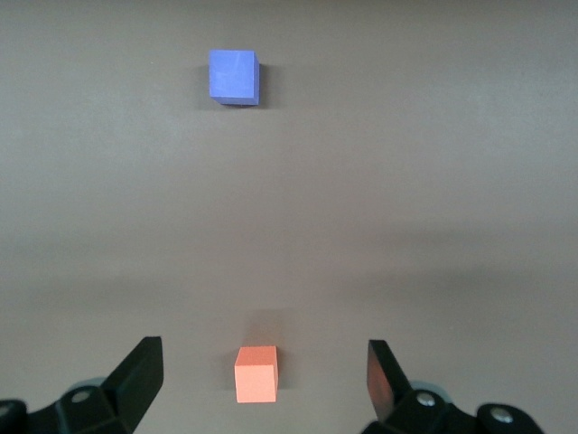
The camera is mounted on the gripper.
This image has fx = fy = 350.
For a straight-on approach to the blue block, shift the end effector six centimetres left and twenty-two centimetres up.
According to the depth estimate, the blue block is forty-five centimetres from the camera.
